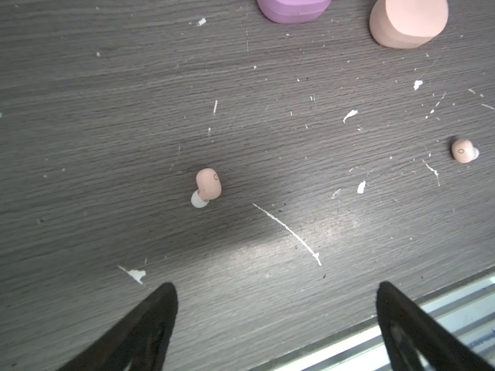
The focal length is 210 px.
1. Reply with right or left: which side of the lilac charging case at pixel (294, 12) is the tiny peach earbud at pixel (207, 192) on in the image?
left
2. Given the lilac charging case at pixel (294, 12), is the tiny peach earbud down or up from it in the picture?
down
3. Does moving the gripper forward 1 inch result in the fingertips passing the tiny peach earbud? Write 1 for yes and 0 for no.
0
